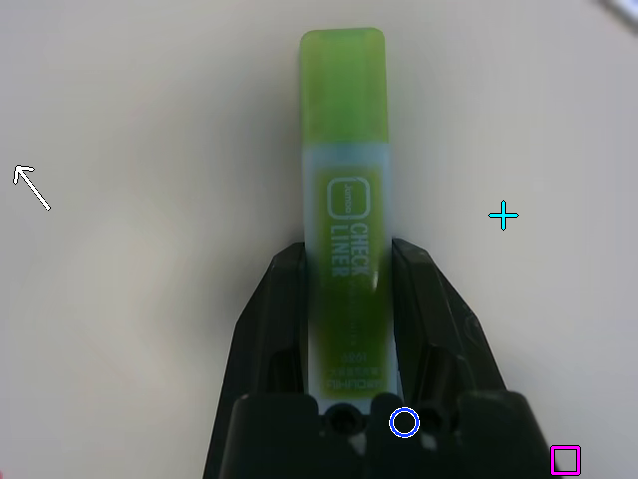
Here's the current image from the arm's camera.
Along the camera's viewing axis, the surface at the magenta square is 11.6 cm out.
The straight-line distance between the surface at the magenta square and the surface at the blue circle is 8.9 cm.
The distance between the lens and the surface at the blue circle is 6.0 cm.
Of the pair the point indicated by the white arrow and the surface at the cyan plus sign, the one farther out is the point indicated by the white arrow.
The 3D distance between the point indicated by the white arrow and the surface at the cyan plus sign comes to 16.5 cm.
